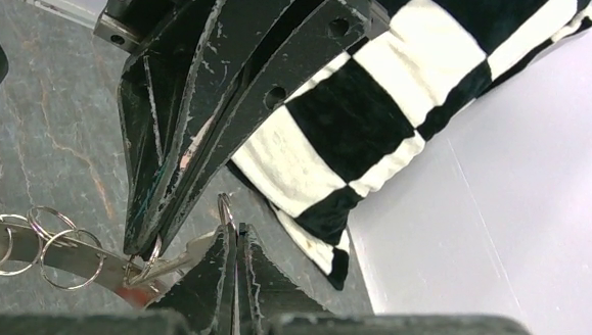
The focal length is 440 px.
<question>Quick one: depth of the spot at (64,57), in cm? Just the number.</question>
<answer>54.4</answer>
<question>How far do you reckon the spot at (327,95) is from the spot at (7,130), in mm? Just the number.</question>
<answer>415</answer>
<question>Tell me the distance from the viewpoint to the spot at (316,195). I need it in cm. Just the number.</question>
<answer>70.7</answer>
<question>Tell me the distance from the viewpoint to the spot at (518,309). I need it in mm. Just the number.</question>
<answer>744</answer>
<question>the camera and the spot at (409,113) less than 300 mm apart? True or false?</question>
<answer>False.</answer>
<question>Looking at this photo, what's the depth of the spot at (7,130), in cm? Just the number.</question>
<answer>44.2</answer>
